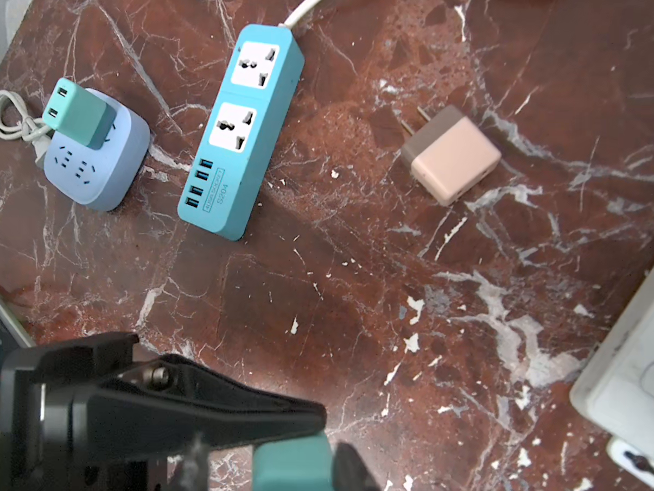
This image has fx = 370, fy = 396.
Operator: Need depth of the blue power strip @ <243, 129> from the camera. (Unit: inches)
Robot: 11.1 inches
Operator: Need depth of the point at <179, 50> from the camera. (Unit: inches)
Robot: 13.7 inches
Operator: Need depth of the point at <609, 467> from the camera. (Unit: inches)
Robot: 9.0 inches
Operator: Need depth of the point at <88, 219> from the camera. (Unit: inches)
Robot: 13.7 inches
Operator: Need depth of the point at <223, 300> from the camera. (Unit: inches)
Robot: 11.7 inches
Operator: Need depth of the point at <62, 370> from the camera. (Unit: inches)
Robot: 4.5 inches
